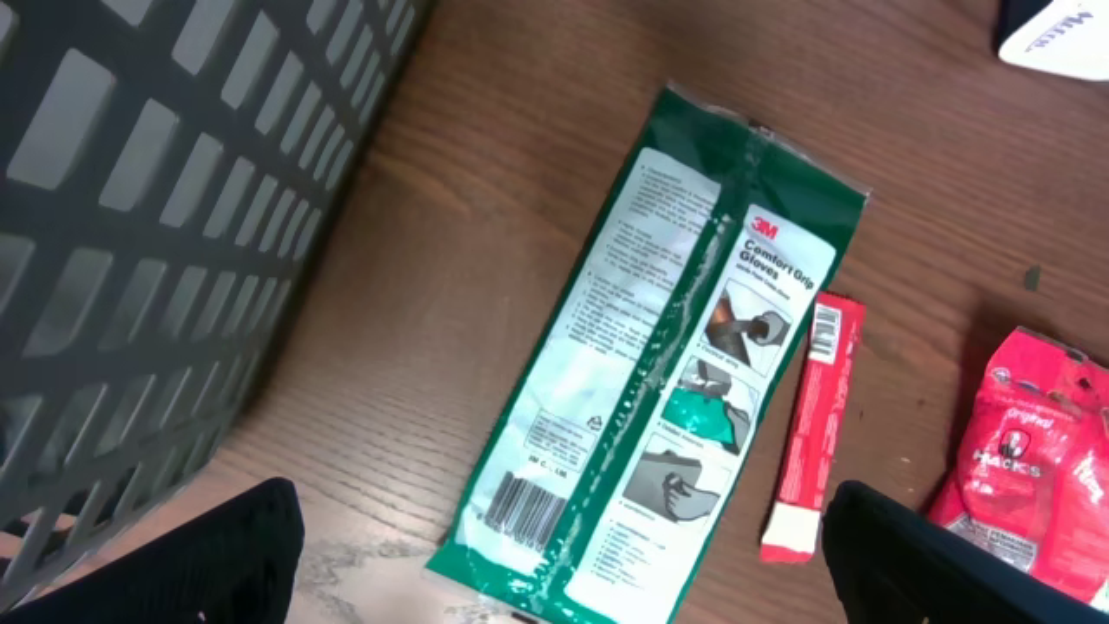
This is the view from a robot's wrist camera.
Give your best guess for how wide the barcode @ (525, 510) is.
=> Roughly 3.5 cm.
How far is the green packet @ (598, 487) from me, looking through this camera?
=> Roughly 30.5 cm.
